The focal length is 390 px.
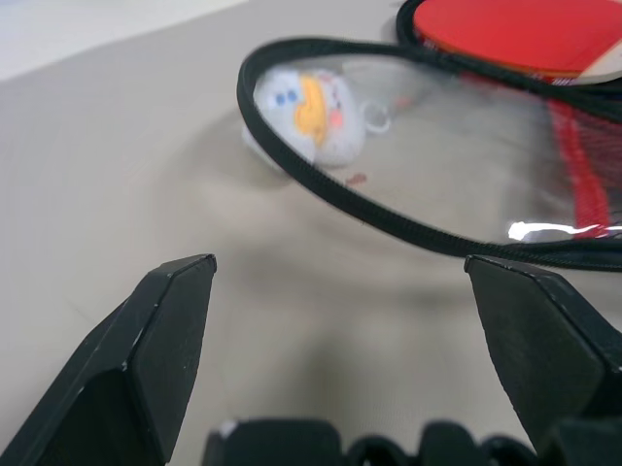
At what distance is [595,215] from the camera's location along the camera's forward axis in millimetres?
165

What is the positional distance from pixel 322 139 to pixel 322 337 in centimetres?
10.3

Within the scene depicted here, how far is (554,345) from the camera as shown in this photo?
68mm

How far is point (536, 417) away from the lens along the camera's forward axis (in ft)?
0.236

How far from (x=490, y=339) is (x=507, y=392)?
0.51 inches

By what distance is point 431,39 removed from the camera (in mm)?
270

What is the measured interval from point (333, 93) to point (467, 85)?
111mm

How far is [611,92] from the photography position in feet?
0.714

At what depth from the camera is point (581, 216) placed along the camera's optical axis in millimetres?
168

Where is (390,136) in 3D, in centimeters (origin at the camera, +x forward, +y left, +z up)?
(21.7, -4.5, 5.8)

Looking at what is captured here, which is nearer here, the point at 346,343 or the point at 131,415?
the point at 131,415

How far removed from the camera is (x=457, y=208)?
0.178 metres

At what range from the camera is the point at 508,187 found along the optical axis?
187 millimetres

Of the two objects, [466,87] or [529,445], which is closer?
[529,445]

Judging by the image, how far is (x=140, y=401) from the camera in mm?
61

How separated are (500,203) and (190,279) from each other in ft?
0.502

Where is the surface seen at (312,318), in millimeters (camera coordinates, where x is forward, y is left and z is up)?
(132, 0, -28)

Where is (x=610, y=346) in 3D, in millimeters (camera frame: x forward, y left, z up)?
(60, -48, -17)

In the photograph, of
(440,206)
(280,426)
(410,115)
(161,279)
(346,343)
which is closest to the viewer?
(280,426)

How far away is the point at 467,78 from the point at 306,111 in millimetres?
130

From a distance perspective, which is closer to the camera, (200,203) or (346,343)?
(346,343)

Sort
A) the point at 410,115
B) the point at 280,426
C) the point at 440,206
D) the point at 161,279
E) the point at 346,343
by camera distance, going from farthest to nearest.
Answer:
the point at 410,115, the point at 440,206, the point at 346,343, the point at 161,279, the point at 280,426

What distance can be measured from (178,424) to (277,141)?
0.317ft
